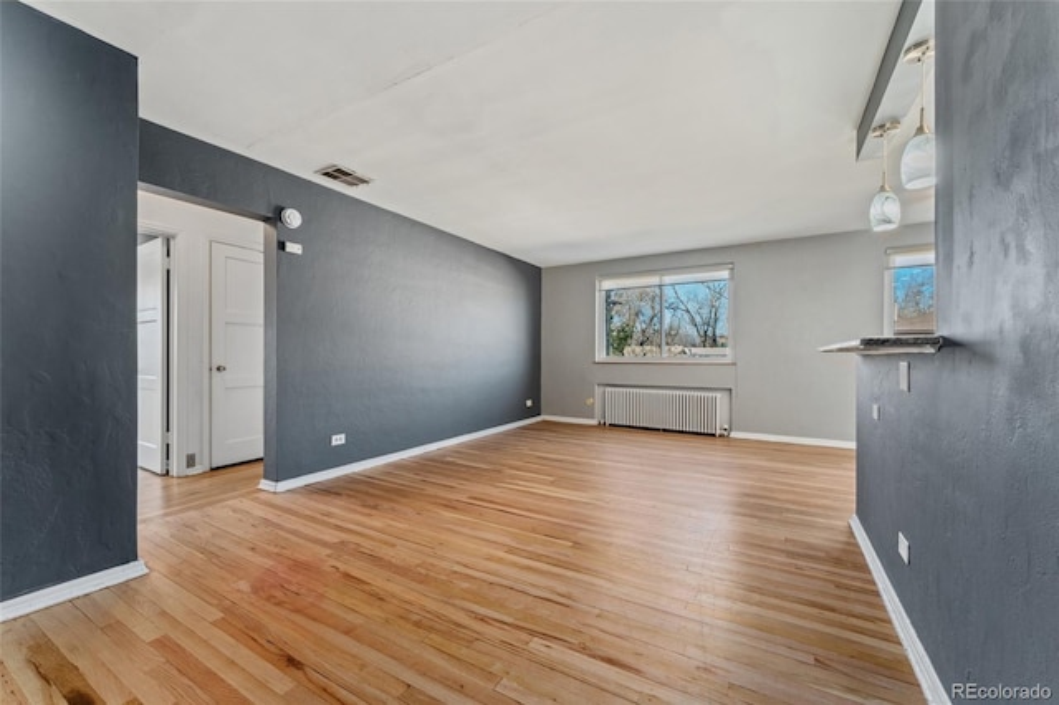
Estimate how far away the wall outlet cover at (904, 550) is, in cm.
177.0
